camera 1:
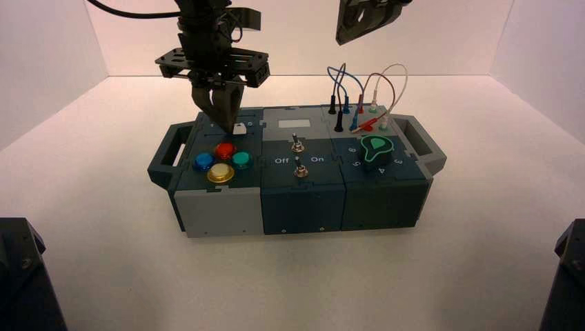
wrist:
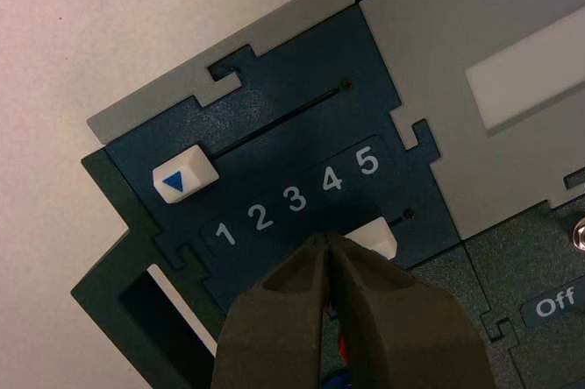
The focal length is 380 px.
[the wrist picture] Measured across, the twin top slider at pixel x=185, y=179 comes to 1.9 cm.
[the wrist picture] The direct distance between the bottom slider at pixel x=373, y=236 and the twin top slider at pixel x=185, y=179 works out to 7.0 cm.
